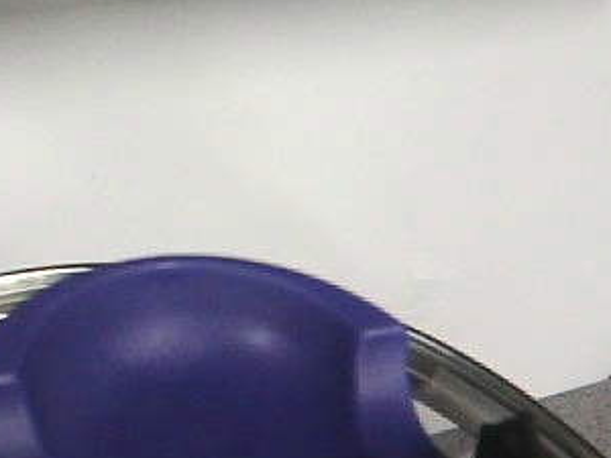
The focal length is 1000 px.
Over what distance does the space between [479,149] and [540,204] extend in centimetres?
5.5

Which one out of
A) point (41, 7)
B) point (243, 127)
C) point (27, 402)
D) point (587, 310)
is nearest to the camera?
point (27, 402)

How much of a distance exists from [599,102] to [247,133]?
0.184m

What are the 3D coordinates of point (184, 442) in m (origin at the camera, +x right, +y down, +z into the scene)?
(-0.015, 0.026, 0.122)

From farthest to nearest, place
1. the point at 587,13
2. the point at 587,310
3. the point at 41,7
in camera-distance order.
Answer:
the point at 587,310, the point at 587,13, the point at 41,7

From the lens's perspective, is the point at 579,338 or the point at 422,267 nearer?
the point at 422,267

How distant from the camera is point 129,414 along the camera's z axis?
0.121 m

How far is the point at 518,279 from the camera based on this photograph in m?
0.529

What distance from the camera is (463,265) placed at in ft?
1.664

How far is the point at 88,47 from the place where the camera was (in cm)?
36.8

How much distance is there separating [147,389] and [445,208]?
371 millimetres

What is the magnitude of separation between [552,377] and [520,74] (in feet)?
0.644

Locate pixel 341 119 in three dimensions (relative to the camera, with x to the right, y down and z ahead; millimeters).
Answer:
(15, -48, 434)

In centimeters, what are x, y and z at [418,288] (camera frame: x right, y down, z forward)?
(5.6, 2.9, 50.1)

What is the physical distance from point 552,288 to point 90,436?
45.4 centimetres

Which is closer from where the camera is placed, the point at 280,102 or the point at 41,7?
the point at 41,7

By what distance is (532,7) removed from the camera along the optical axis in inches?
17.76

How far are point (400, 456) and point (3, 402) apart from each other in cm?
4.5

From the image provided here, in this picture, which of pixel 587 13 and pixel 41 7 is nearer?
pixel 41 7

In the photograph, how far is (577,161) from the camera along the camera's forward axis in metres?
0.507

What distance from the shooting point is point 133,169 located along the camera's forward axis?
401 millimetres

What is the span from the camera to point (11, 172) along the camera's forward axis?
0.377m

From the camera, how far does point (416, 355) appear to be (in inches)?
7.45
